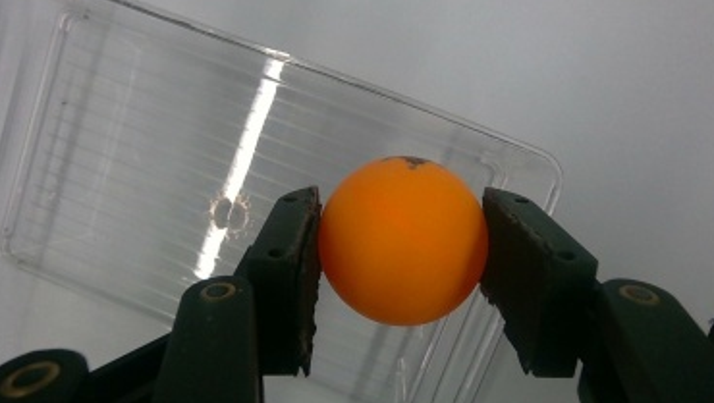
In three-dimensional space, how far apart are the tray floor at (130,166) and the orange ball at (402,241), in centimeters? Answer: 21.7 cm
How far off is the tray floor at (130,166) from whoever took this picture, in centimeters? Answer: 24.2 cm
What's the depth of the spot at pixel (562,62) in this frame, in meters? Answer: 0.209 m
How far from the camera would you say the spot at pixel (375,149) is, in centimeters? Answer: 22.3 cm
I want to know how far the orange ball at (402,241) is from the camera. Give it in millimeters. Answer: 77 mm
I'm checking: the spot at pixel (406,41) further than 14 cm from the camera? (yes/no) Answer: Yes
